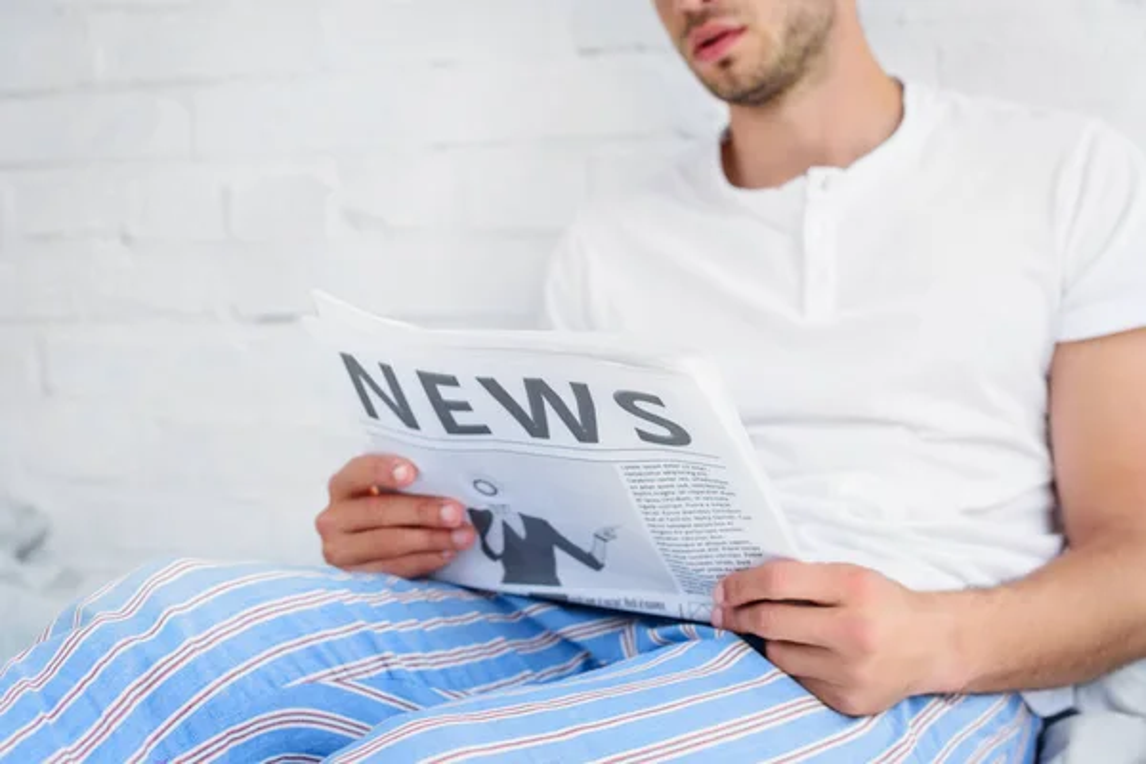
Depth to the newspaper at (564, 457), please. 118.6 cm
